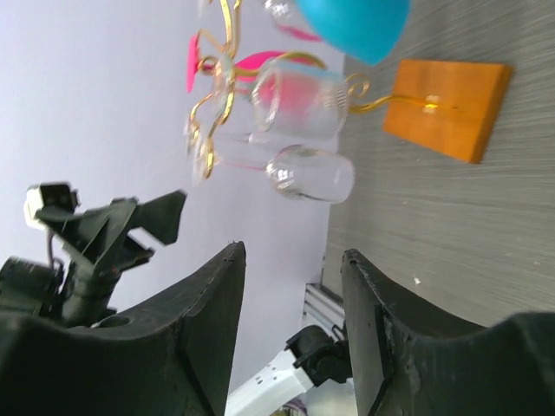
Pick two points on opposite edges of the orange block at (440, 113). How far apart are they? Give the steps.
Actual size ~ 11.6 cm
Endpoints: (429, 147), (458, 62)
Size in pixels = sqrt((458 - 429)**2 + (147 - 62)**2) = 90 px
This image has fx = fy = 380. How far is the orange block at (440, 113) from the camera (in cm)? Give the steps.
Depth = focal length * actual size / size in pixels = 380 * 11.6 / 90 = 49.0 cm
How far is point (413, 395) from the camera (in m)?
0.063
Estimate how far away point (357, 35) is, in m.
0.369
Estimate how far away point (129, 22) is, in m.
0.748
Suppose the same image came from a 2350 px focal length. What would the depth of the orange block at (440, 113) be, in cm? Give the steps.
Depth = focal length * actual size / size in pixels = 2350 * 11.6 / 90 = 302.9 cm
